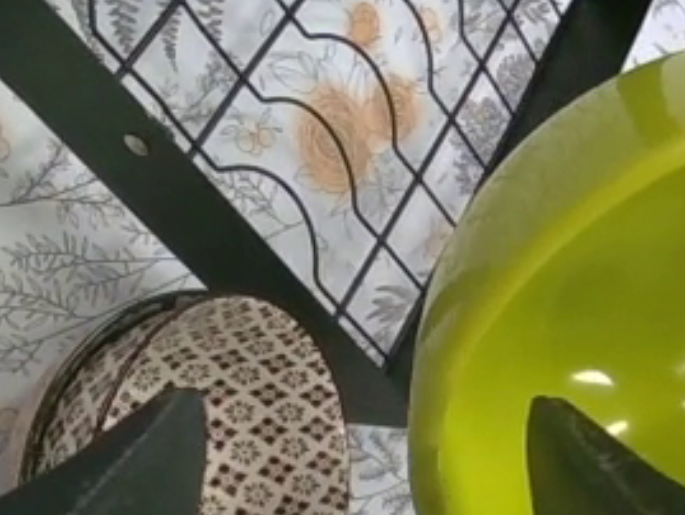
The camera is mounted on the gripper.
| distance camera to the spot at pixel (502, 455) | 17 cm |
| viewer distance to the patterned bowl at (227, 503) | 34 cm |
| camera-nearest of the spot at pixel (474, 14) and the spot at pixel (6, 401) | the spot at pixel (6, 401) |
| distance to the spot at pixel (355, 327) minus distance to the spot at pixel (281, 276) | 11 cm |
